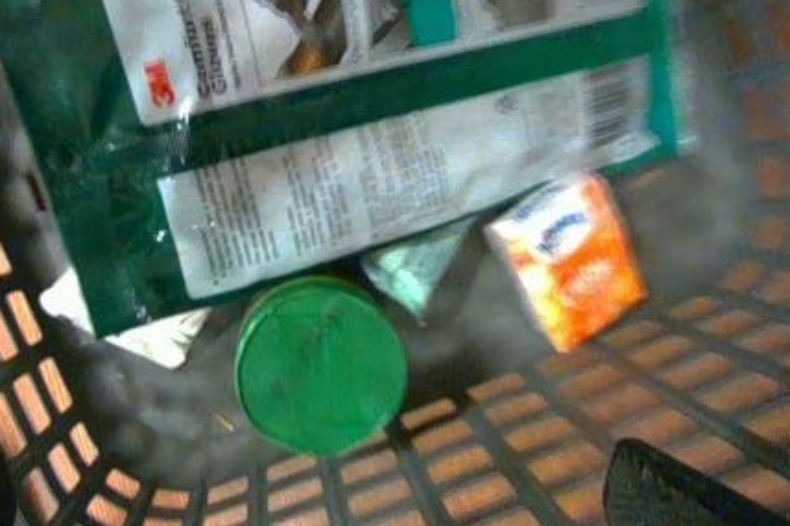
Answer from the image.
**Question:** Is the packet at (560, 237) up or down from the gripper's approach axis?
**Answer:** down

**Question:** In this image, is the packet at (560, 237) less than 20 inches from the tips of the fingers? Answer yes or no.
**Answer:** yes

